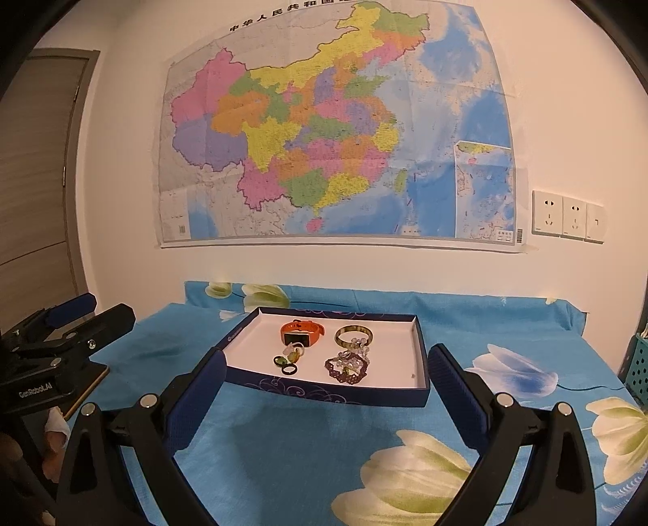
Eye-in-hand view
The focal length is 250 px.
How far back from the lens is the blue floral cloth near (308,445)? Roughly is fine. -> 0.21 meters
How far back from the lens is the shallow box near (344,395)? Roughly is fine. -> 0.26 meters
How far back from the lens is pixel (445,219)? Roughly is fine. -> 0.41 meters
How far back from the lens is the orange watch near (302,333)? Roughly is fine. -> 0.38 meters
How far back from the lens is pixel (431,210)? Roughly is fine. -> 0.42 meters
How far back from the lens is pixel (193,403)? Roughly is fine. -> 0.07 meters
